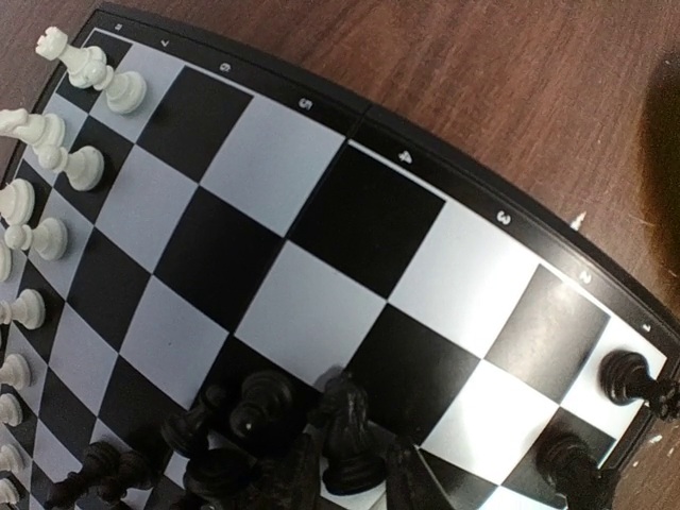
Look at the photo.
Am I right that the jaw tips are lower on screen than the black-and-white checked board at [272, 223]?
yes
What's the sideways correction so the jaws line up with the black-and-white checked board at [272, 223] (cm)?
2.3 cm left
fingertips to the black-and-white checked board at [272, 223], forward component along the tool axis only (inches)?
1.2 in
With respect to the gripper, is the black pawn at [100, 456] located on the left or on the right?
left
